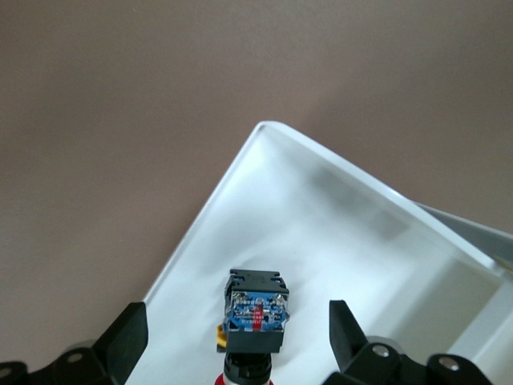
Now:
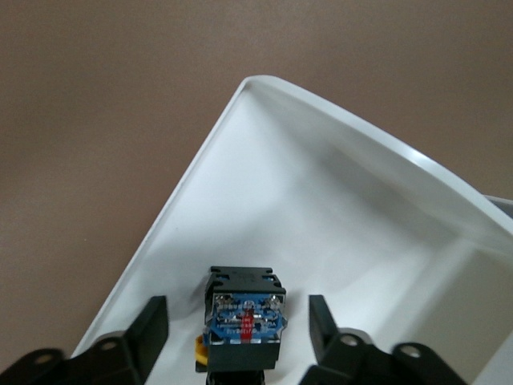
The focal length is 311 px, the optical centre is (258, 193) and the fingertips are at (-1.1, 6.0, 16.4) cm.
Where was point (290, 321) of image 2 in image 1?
[293, 315]
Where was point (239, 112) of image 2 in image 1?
[255, 148]
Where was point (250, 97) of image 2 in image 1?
[264, 136]
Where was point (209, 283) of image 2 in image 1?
[228, 283]
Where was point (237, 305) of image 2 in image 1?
[250, 301]
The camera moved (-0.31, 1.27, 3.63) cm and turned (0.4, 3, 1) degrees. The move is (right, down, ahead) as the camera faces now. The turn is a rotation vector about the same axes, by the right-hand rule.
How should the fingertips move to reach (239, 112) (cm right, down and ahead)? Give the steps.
In image 1: (255, 148)
Lens distortion: small
With the camera's turn undone = (255, 148) rotated by (-0.4, -3, -1) degrees = (238, 150)
Parallax in y = 150 − 112 = 38 px
Pixels from centre = 150 − 193 = -43 px
Depth = (focal length × move down − pixels from centre × move ahead) ÷ parallax = (311 × 1.27 − (-43) × 3.63) ÷ 38 = (394.97 − (-156.09)) ÷ 38 = 551.06 ÷ 38 = 14.5 cm
Right of the camera = (x − centre x) × depth ÷ focal length = (239 − 258) × 14.5 ÷ 311 = -0.9 cm
Down from the camera = (y − centre y) × depth ÷ focal length = (112 − 193) × 14.5 ÷ 311 = -3.8 cm
From the fingertips = (right, down, depth) − fingertips = (-0.9, -3.8, 14.5) − (-1.1, 6.0, 16.4) = (0.2, -9.8, -1.9) cm
If I closed now, would that point be between the fingertips? no
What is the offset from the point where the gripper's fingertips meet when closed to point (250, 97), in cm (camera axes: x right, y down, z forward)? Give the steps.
In image 1: (264, 136)
Lens distortion: small
With the camera's turn undone = (264, 136) rotated by (-0.4, -3, -1) degrees = (247, 138)
Parallax in y = 138 − 97 = 41 px
Pixels from centre = 138 − 193 = -55 px
Depth = (focal length × move down − pixels from centre × move ahead) ÷ parallax = (311 × 1.27 − (-55) × 3.63) ÷ 41 = (394.97 − (-199.65)) ÷ 41 = 594.62 ÷ 41 = 14.5 cm
Right of the camera = (x − centre x) × depth ÷ focal length = (250 − 258) × 14.5 ÷ 311 = -0.4 cm
Down from the camera = (y − centre y) × depth ÷ focal length = (97 − 193) × 14.5 ÷ 311 = -4.5 cm
From the fingertips = (right, down, depth) − fingertips = (-0.4, -4.5, 14.5) − (-1.1, 6.0, 16.4) = (0.7, -10.5, -1.9) cm
If I closed now, would that point be between the fingertips? no
